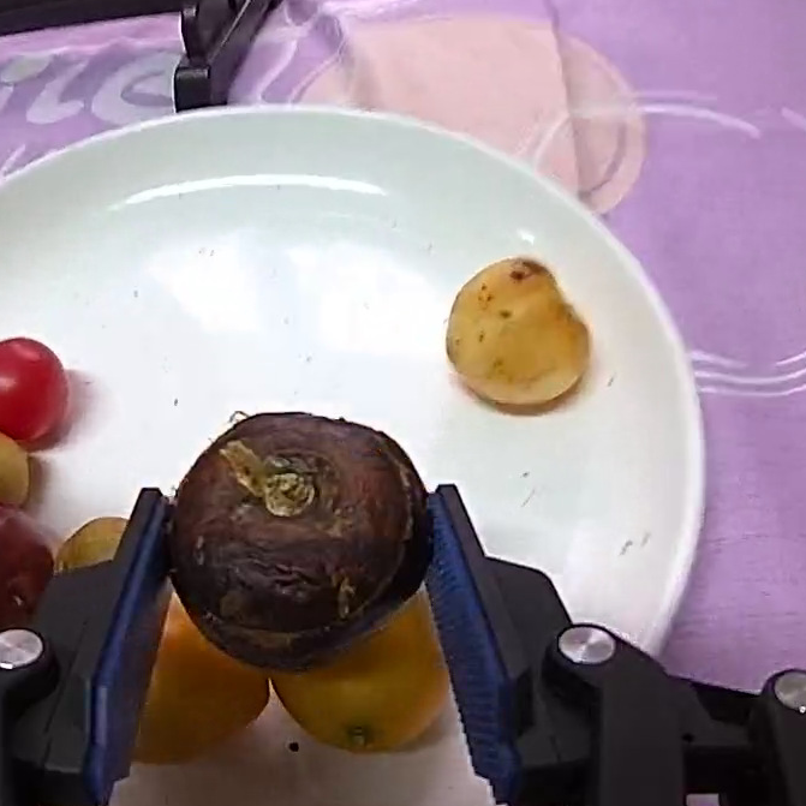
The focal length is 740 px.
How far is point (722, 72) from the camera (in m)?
0.28
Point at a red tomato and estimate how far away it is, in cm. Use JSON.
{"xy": [16, 378], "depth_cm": 19.2}
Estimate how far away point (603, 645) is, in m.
0.08
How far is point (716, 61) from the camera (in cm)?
28.5
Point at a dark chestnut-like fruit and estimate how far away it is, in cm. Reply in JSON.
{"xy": [303, 536], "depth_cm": 10.3}
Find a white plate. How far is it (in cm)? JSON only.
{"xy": [209, 266], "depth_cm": 25.0}
